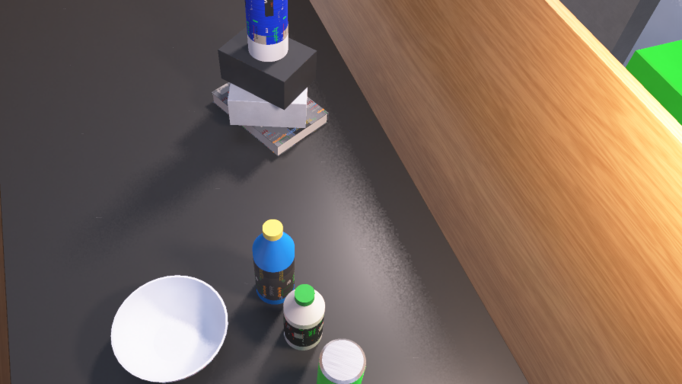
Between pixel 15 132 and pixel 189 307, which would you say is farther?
pixel 15 132

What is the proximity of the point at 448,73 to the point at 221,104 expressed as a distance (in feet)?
1.572

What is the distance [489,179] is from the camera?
1.087 meters

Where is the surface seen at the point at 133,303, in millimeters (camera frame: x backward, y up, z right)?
(-919, -177, -329)

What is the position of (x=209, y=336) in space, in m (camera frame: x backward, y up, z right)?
(-0.931, -0.231, -0.211)

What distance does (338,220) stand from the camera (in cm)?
109.8

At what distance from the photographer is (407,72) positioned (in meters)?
1.305

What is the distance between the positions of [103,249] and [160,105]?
36.4 centimetres

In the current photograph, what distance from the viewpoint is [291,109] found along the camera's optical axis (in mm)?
1151

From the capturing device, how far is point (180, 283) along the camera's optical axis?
0.945 m

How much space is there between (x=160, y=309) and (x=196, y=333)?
0.235 ft

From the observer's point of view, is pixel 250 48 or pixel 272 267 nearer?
pixel 272 267

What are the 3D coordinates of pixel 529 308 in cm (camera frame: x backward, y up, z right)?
(-107.1, -21.6, 34.8)

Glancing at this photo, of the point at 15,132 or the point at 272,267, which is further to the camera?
the point at 15,132

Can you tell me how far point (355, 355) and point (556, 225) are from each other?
1.271ft

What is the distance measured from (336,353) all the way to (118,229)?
1.605ft

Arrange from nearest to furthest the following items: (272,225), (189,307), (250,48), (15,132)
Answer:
(272,225) → (189,307) → (250,48) → (15,132)

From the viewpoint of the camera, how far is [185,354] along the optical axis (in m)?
0.918

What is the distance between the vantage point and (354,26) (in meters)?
1.542

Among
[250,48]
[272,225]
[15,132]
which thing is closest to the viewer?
[272,225]

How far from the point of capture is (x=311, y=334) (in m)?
0.897

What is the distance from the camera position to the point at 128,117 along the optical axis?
47.99 inches

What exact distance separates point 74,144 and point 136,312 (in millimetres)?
429
